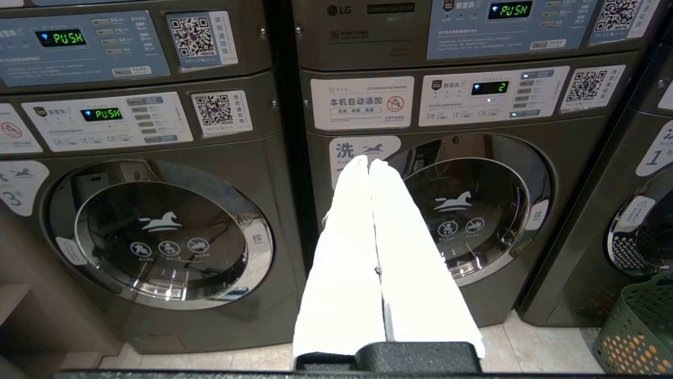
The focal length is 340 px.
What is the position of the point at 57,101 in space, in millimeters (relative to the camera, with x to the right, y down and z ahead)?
(-503, -164, 622)

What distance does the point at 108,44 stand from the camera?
1.864ft

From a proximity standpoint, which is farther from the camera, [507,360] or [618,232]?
[507,360]

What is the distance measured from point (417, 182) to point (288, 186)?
1.004 feet

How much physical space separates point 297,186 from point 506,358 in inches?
37.03

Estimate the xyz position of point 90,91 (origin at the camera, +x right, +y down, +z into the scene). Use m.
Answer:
(-0.438, -0.180, 0.615)

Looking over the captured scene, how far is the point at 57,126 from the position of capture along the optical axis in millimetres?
655

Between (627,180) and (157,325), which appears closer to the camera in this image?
(627,180)

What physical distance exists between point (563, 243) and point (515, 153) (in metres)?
0.413

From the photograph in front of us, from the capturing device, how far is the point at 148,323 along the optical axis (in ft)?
3.671

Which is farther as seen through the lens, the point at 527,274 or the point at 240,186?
the point at 527,274

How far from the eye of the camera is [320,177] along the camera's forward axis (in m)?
0.790

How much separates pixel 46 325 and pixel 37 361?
231mm

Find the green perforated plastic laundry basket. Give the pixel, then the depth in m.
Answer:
[642,326], 0.940 m

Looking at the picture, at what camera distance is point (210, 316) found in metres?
1.098

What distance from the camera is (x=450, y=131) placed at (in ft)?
2.315

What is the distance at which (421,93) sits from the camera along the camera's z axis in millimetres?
649

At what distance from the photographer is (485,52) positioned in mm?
604
